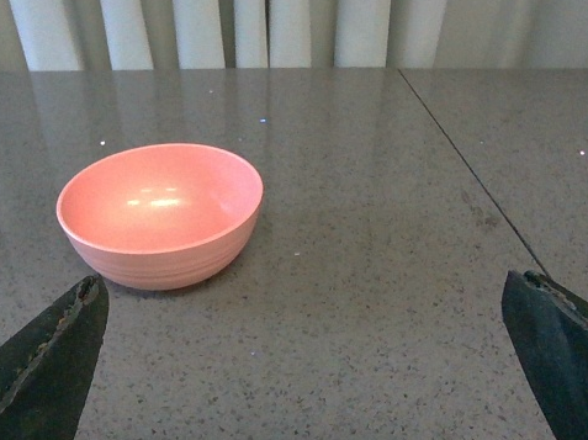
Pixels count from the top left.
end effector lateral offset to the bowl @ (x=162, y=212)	Left by 8 centimetres
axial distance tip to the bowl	26 centimetres
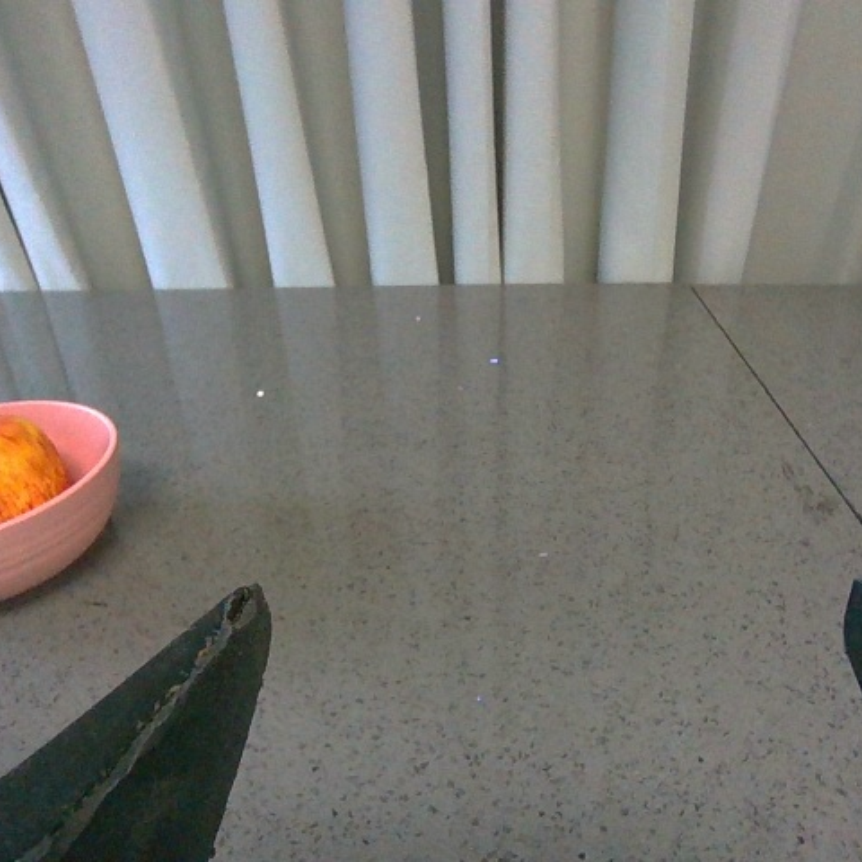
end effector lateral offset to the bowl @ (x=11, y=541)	Left by 21 centimetres
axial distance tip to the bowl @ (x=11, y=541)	16 centimetres
